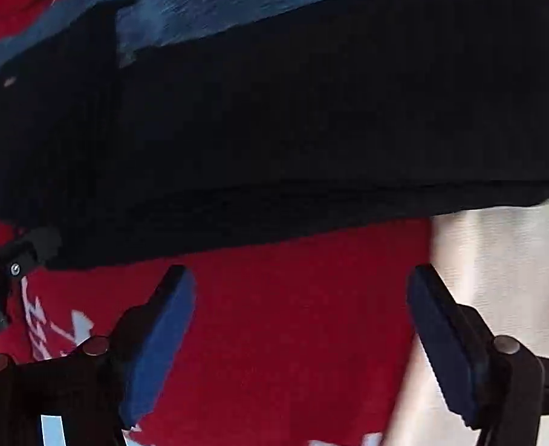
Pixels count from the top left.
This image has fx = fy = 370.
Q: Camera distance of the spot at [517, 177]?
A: Around 134 mm.
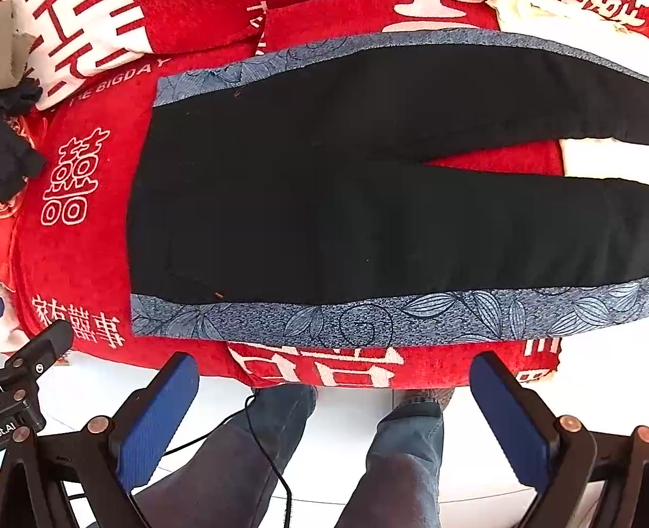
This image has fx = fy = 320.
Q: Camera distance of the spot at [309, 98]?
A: Around 338 mm.
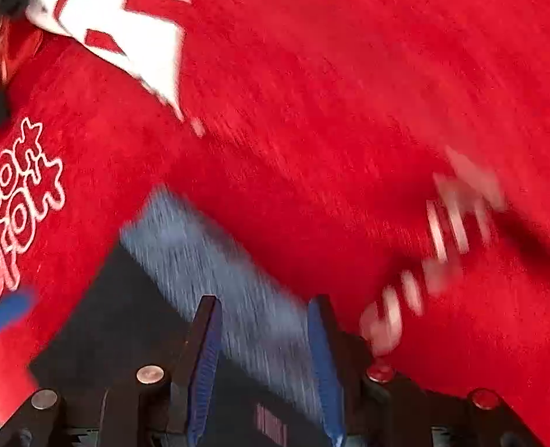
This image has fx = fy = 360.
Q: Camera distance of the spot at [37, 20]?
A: Around 330 mm.
